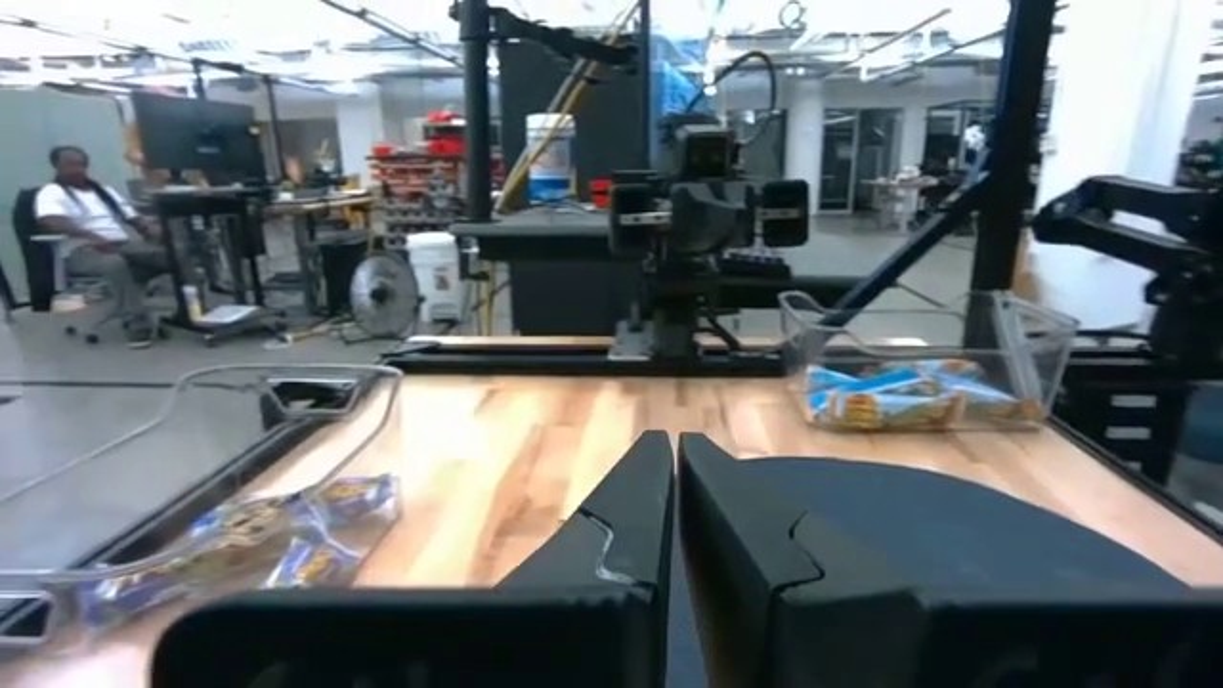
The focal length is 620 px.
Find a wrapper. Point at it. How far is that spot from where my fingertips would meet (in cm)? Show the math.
Where the fingertips would meet: pixel (674, 458), depth ~ 11.0 cm
Wrapper: pixel (316, 562), depth ~ 45.7 cm
Ahead = object depth - fingertip depth = 45.7 - 11.0 = 34.7 cm
Right of the fingertips ~ -23.4 cm
Down from the fingertips ~ 13.9 cm
Distance = sqrt(ahead**2 + right**2 + down**2) = sqrt(34.7**2 + (-23.4)**2 + 13.9**2) = 44.1 cm
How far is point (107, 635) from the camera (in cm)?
41.0
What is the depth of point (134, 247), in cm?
405.2
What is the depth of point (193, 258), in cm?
409.3
